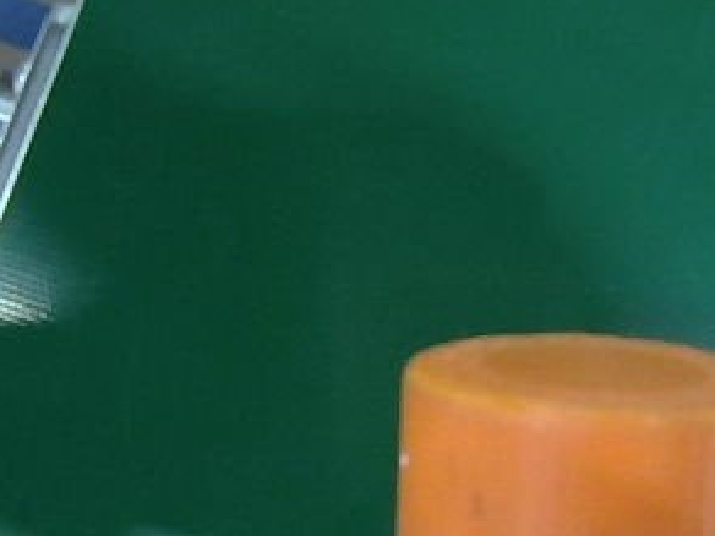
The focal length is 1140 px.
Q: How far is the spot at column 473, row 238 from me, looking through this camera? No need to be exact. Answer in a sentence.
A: The spot at column 473, row 238 sits about 18 cm away.
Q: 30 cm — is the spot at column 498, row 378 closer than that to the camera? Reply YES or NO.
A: YES
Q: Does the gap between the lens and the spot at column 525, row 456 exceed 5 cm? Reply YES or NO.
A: YES
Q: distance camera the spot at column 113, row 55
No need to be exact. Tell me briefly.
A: Approximately 17 cm.
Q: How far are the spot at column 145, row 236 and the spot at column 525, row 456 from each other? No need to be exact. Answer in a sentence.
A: I get 8 cm.
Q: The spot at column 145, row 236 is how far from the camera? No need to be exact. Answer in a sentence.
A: The spot at column 145, row 236 sits about 18 cm away.
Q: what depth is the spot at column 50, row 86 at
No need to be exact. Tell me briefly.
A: 17 cm or so.
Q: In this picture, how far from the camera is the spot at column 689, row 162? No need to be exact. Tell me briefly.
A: Estimated at 18 cm.
